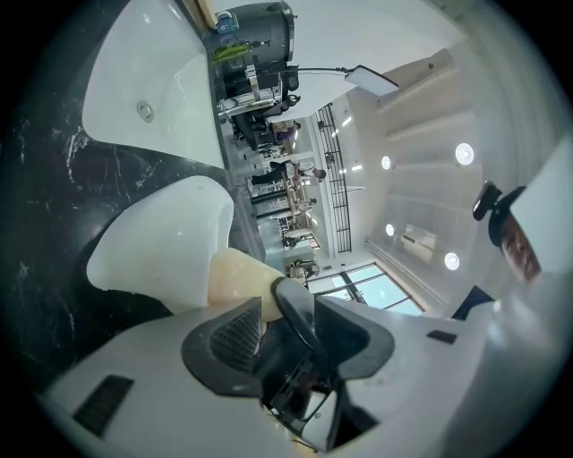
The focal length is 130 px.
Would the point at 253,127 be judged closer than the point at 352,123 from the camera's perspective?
Yes

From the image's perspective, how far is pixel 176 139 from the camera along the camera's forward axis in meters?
0.13

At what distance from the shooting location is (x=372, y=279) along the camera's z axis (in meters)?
5.24

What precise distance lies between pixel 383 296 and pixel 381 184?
16.253 feet

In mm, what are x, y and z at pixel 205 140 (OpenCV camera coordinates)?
(-166, -182, 217)

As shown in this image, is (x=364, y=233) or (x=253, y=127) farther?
(x=364, y=233)

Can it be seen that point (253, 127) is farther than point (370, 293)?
No

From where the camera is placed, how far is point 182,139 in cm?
14.2

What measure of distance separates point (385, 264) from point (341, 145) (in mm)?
5740

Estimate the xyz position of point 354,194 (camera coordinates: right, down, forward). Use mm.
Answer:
(3092, -1688, 5735)

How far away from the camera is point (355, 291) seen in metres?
5.05

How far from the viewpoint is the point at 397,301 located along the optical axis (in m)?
4.16

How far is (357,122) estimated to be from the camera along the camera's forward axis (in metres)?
4.67

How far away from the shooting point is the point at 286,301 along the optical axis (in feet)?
0.37

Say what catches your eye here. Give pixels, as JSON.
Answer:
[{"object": "soap", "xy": [234, 276]}, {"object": "dish", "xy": [165, 241]}]

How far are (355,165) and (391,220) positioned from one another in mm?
3081

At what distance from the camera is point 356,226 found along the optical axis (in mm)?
6160

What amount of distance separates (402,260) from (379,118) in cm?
620.4
